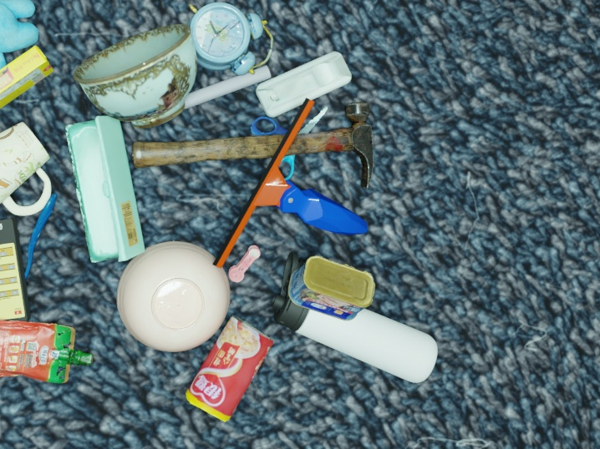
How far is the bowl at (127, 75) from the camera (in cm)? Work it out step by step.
Endpoints: (73, 75), (196, 75)
Physical size ≈ 15.7 cm
Apparent size = 196 - 73 = 123 px
Focal length ≈ 770 px
Depth = focal length · physical size / apparent size = 770 · 15.7 / 123 = 98.3 cm
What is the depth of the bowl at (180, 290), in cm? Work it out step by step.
Endpoints: (116, 296), (230, 296)
Physical size ≈ 14.8 cm
Apparent size = 230 - 116 = 114 px
Depth = focal length · physical size / apparent size = 770 · 14.8 / 114 = 100.0 cm
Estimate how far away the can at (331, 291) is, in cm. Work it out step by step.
Endpoints: (291, 276), (372, 301)
Physical size ≈ 10.9 cm
Apparent size = √((372 - 291)² + (301 - 276)²) = 85 px
Depth = focal length · physical size / apparent size = 770 · 10.9 / 85 = 98.7 cm
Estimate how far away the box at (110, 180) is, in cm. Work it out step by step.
Endpoints: (94, 118), (121, 261)
Physical size ≈ 18.7 cm
Apparent size = √((121 - 94)² + (261 - 118)²) = 146 px
Depth = focal length · physical size / apparent size = 770 · 18.7 / 146 = 98.6 cm
